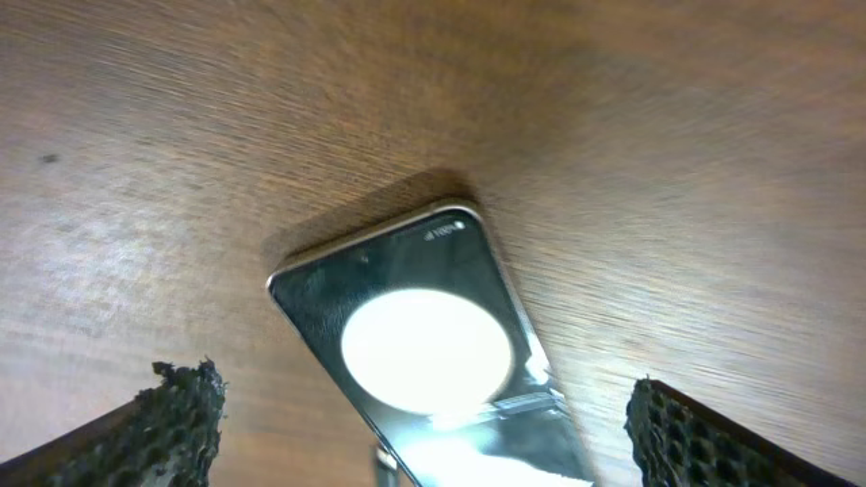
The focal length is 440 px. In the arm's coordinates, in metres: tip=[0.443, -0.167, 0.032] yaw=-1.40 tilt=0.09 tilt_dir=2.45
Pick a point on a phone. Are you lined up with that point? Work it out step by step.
Phone: at (395, 298)
Spot straight below the gripper: (439, 296)
Offset right in the image ≈ -0.013 m
Offset up in the image ≈ -0.002 m
Image right, in the arm's axes = (cos(yaw), sin(yaw)) = (cos(-1.40), sin(-1.40)) = (0.170, -0.985)
Image up, in the arm's axes = (-sin(yaw), cos(yaw)) = (0.985, 0.170)
Move = offset right * image right + offset up * image up = -0.013 * (0.170, -0.985) + (-0.002) * (0.985, 0.170) = (-0.004, 0.012) m
Target = tip + move = (0.443, -0.167) + (-0.004, 0.012) = (0.439, -0.155) m
Length of the move = sqrt((-0.004)^2 + 0.012^2) = 0.013 m
Lined up (within 0.02 m)? 0.013 < 0.02, so yes
